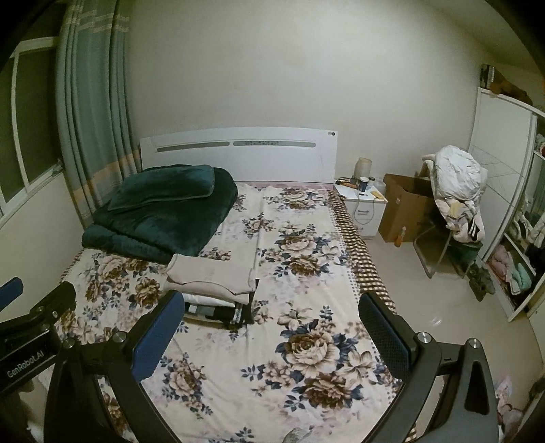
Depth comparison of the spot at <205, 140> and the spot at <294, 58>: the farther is the spot at <205, 140>.
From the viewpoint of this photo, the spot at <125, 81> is 113.3 cm away.
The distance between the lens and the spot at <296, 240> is 107.5 cm.
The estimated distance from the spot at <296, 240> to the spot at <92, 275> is 107.6 cm.
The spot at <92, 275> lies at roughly 76.7 cm from the camera.
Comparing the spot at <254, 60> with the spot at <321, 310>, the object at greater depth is the spot at <254, 60>.
